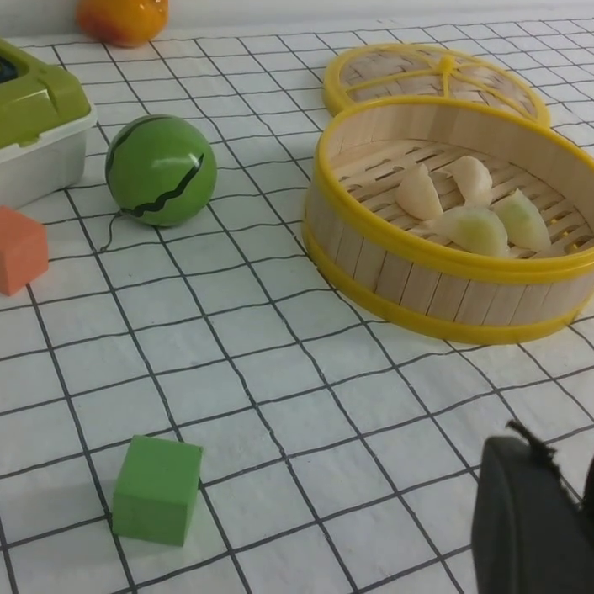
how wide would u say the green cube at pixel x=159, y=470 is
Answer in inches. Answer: Approx. 1.4 in.
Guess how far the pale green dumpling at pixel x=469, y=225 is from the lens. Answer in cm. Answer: Approx. 50.4 cm.
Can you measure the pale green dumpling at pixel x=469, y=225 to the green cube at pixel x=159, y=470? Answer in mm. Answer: Approx. 272 mm.
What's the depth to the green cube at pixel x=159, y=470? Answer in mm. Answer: Approx. 350 mm.
